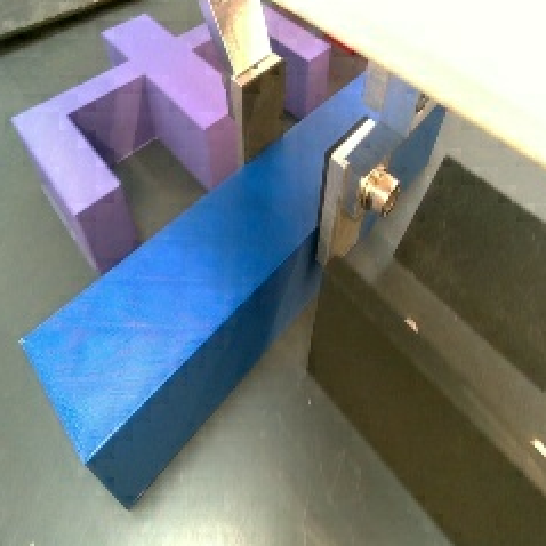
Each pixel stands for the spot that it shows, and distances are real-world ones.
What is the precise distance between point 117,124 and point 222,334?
119mm

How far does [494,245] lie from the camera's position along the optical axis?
141 millimetres

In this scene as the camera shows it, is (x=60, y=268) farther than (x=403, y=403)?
Yes

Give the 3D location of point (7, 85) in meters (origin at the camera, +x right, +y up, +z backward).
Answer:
(-0.174, 0.093, -0.234)

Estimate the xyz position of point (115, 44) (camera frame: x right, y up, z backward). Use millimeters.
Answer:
(-90, 98, -203)

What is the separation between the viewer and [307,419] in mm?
133

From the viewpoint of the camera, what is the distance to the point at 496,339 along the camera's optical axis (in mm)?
141

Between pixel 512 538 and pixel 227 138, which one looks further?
pixel 227 138

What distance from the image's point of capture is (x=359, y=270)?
168mm

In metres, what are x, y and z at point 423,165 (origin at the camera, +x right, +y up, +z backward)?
(0.087, 0.046, -0.206)

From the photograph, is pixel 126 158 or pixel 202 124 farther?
pixel 126 158

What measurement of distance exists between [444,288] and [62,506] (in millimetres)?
155

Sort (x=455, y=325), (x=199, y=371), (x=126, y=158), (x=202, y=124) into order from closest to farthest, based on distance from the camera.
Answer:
1. (x=199, y=371)
2. (x=455, y=325)
3. (x=202, y=124)
4. (x=126, y=158)

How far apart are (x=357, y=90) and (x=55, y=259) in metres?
0.17

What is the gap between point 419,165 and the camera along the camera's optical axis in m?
0.20

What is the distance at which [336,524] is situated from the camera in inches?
4.55

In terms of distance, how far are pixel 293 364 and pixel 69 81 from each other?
0.21 m

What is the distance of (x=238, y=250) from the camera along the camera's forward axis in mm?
140

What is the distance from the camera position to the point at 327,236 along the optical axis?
0.466 feet

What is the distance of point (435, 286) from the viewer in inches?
6.02

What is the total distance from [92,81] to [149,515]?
159 mm

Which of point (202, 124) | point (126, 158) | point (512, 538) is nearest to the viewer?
point (512, 538)

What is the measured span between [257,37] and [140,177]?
87 mm
